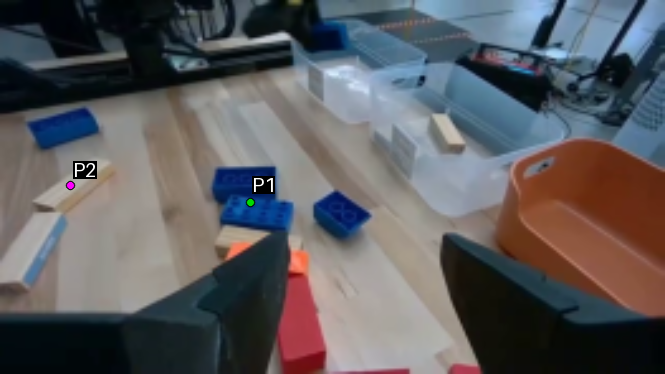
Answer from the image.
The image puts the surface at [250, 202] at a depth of 334 mm.
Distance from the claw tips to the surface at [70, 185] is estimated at 370 mm.
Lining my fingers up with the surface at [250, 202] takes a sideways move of 98 mm left.
